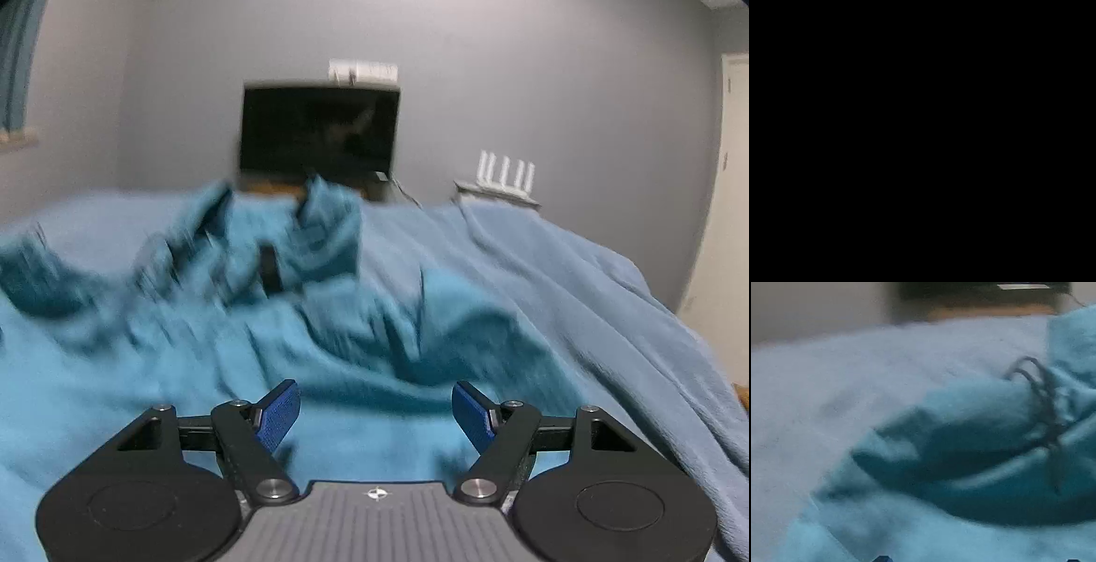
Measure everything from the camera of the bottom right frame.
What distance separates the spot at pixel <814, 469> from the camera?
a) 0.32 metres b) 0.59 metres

a

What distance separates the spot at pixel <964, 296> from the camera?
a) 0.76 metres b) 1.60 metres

b

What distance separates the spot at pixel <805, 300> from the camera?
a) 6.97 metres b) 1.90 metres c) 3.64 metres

b

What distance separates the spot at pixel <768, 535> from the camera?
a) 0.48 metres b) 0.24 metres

b

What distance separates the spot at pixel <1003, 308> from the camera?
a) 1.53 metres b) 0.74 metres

a

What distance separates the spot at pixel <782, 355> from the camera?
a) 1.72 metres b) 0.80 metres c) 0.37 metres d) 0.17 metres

b

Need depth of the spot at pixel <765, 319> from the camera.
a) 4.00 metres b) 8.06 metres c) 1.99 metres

c

